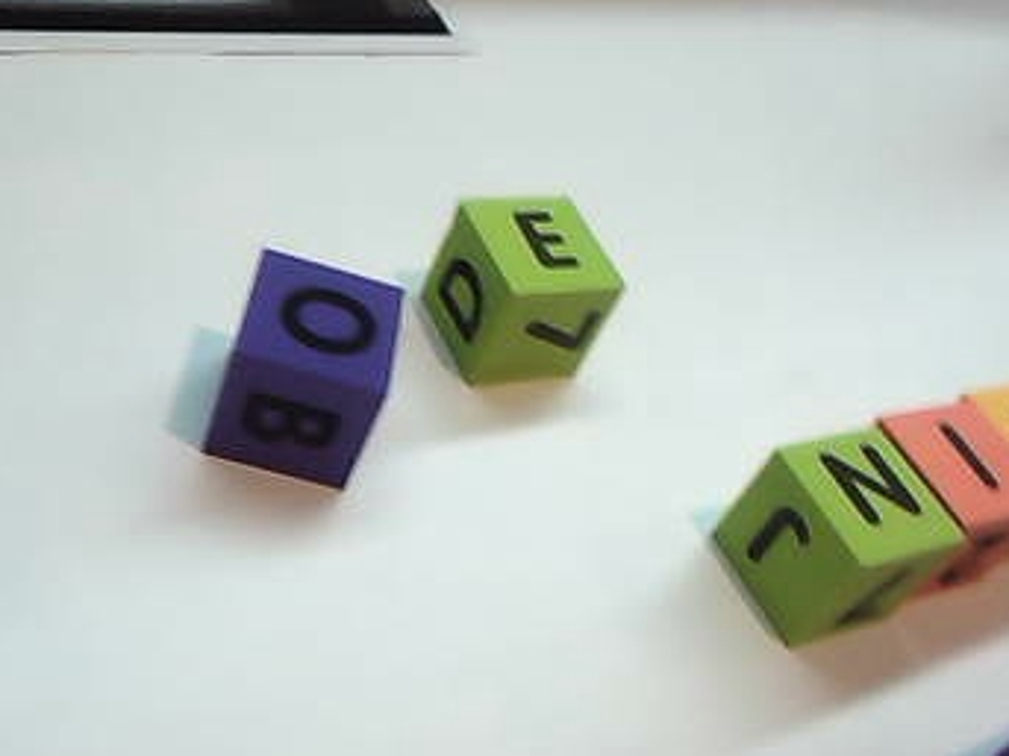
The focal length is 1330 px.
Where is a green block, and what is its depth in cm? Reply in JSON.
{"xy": [519, 295], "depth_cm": 47.3}
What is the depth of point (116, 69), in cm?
57.4
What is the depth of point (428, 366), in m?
0.51
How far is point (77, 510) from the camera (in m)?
0.41
